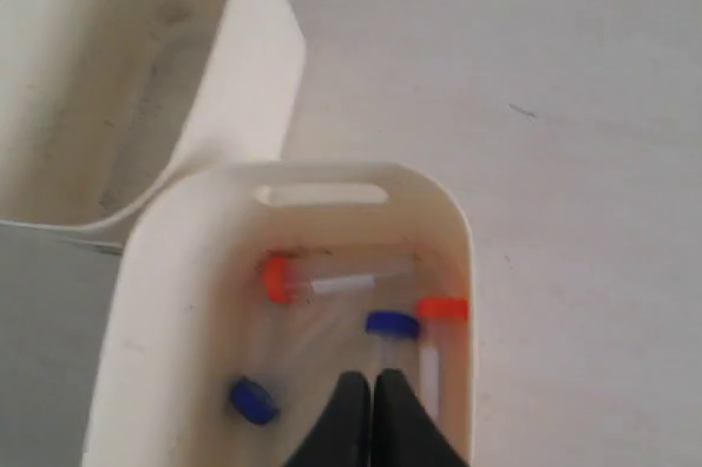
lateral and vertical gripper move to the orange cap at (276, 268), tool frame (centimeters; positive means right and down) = (-6.5, 7.5)
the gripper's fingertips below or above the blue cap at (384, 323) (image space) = below
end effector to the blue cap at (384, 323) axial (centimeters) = 23.5
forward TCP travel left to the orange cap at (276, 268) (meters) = 0.275
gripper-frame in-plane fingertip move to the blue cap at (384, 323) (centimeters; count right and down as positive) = (0.8, 9.8)
